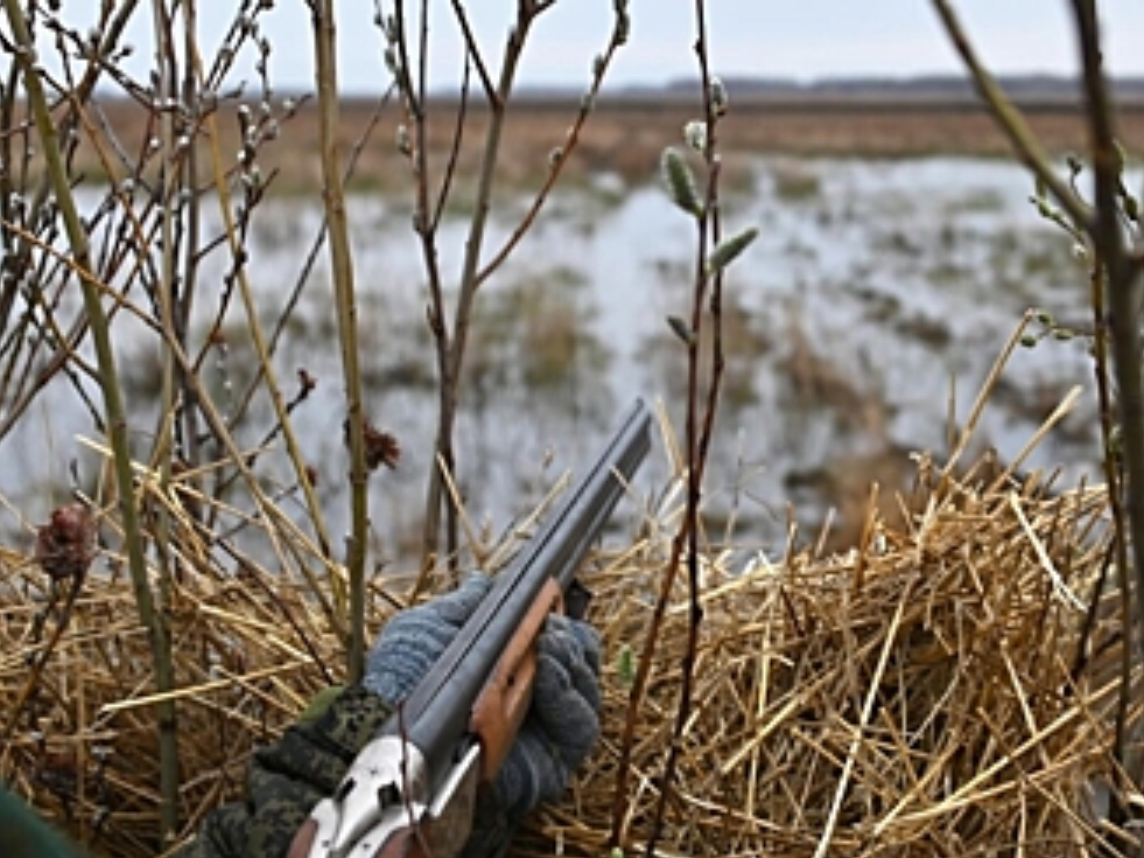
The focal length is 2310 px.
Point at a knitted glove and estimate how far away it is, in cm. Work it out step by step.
Position in the image: (540, 733)
Edges: (456, 593), (540, 807)
Span in the image = sqrt((540 - 456)**2 + (807 - 593)**2) = 230 px
True span ~ 12.0 cm
Depth = focal length * true span / span in the image = 2310 * 12.0 / 230 = 120.5 cm
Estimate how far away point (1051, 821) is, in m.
1.27
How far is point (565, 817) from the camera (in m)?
1.24
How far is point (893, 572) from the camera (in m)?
1.40
